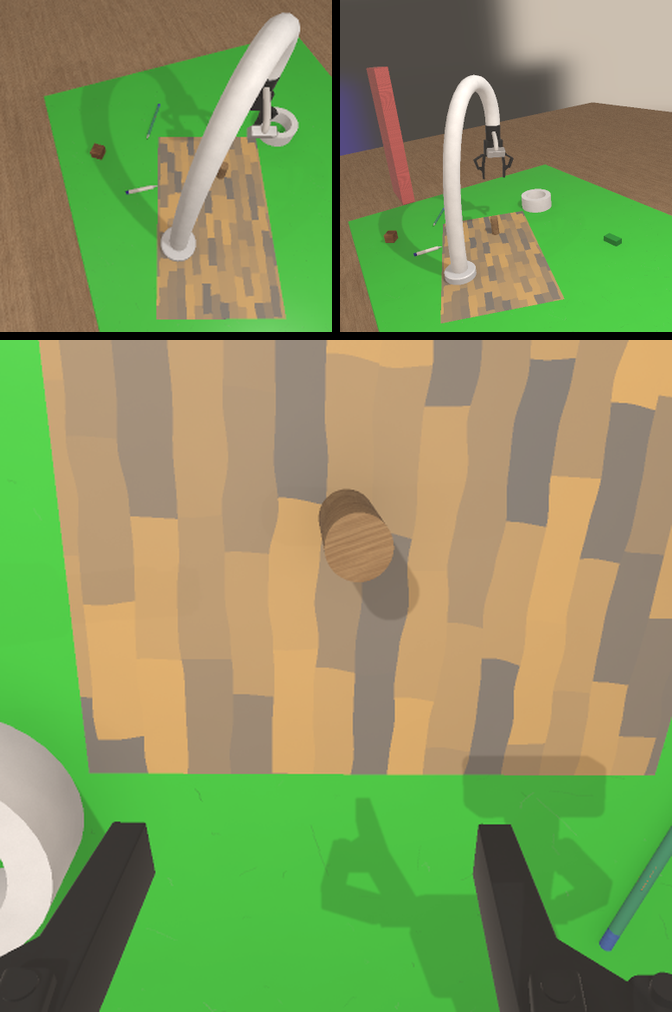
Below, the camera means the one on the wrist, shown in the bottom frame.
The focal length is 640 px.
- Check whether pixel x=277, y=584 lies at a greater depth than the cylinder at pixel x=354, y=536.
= yes
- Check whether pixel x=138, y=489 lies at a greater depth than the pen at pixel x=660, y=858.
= no
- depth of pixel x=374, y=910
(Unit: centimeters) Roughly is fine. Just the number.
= 38
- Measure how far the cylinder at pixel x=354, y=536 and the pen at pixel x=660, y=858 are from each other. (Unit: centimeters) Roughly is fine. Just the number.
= 28
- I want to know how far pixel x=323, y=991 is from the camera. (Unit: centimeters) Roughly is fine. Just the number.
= 41
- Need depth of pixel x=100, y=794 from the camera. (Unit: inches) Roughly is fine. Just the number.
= 13
